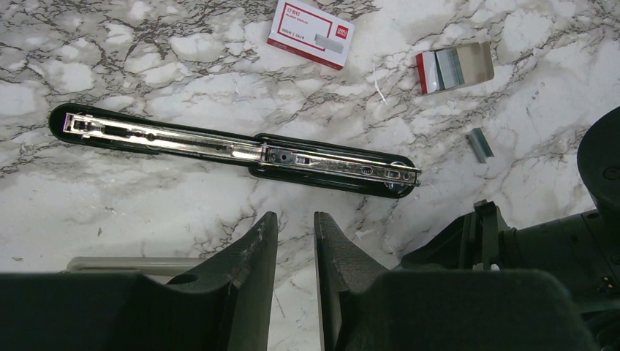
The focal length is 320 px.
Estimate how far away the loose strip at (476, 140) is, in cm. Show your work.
True span ≈ 3.5 cm
Opposite edges: (471, 129), (486, 159)
Apparent span = √((486 − 471)² + (159 − 129)²) = 34 px
Distance from the camera = focal length × true span / apparent span = 320 × 3.5 / 34 = 32.9 cm
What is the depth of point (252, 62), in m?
0.264
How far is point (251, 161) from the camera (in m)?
0.243
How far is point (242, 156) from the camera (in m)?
0.242
